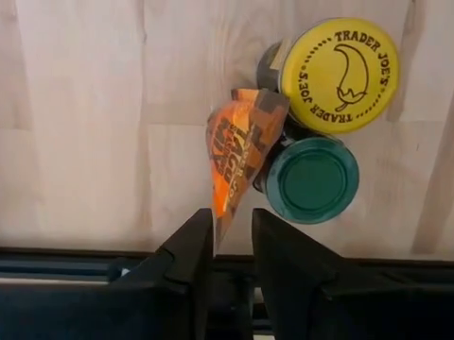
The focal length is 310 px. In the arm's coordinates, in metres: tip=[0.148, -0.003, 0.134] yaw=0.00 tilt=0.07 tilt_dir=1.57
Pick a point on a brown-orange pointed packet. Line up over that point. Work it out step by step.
Brown-orange pointed packet: at (243, 142)
Spot straight below the gripper: (216, 148)
Offset right in the image ≈ 0.011 m
Offset up in the image ≈ 0.021 m
Image right, in the arm's axes = (cos(yaw), sin(yaw)) = (cos(0.00), sin(0.00)) = (1.000, 0.000)
Image up, in the arm's axes = (-sin(yaw), cos(yaw)) = (0.000, 1.000)
Move = offset right × image right + offset up × image up = 0.011 × (1.000, 0.000) + 0.021 × (0.000, 1.000) = (0.011, 0.021) m
Target = tip + move = (0.148, -0.003) + (0.011, 0.021) = (0.159, 0.018) m
Distance to move = √(0.011² + 0.021²) = 0.024 m
Lined up to begin with (within 0.02 m)? 0.024 ≥ 0.02, so no
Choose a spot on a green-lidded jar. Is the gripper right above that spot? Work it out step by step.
Green-lidded jar: at (311, 179)
Spot straight below the gripper: (216, 148)
Offset right in the image ≈ 0.040 m
Offset up in the image ≈ 0.007 m (measured in the arm's xy plane; from this camera angle, the point appears below the landing spot)
Image right, in the arm's axes = (cos(yaw), sin(yaw)) = (cos(0.00), sin(0.00)) = (1.000, 0.000)
Image up, in the arm's axes = (-sin(yaw), cos(yaw)) = (0.000, 1.000)
Move = offset right × image right + offset up × image up = 0.040 × (1.000, 0.000) + 0.007 × (0.000, 1.000) = (0.040, 0.007) m
Target = tip + move = (0.148, -0.003) + (0.040, 0.007) = (0.188, 0.004) m
Distance to move = √(0.040² + 0.007²) = 0.041 m
Lined up (within 0.02 m)? 0.041 ≥ 0.02, so no
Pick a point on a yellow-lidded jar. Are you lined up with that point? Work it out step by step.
Yellow-lidded jar: at (340, 73)
Spot straight below the gripper: (216, 148)
Offset right in the image ≈ 0.048 m
Offset up in the image ≈ 0.054 m
Image right, in the arm's axes = (cos(yaw), sin(yaw)) = (cos(0.00), sin(0.00)) = (1.000, 0.000)
Image up, in the arm's axes = (-sin(yaw), cos(yaw)) = (0.000, 1.000)
Move = offset right × image right + offset up × image up = 0.048 × (1.000, 0.000) + 0.054 × (0.000, 1.000) = (0.048, 0.054) m
Target = tip + move = (0.148, -0.003) + (0.048, 0.054) = (0.196, 0.051) m
Distance to move = √(0.048² + 0.054²) = 0.072 m
Lined up (within 0.02 m)? 0.072 ≥ 0.02, so no
